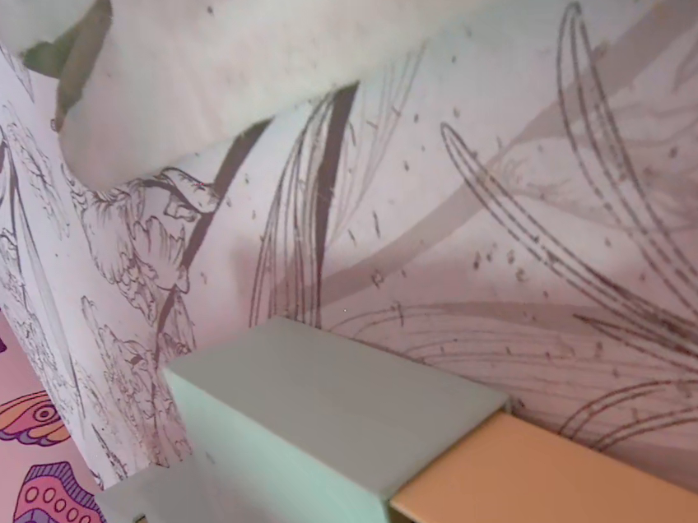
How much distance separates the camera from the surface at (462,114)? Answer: It's roughly 100 millimeters from the lens.
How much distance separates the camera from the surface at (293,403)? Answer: It's roughly 126 millimeters from the lens.
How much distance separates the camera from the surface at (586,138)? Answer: It's roughly 81 millimeters from the lens.
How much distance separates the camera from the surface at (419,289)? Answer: It's roughly 123 millimeters from the lens.
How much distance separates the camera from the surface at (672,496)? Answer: It's roughly 77 millimeters from the lens.
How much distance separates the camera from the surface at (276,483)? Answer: It's roughly 124 millimeters from the lens.
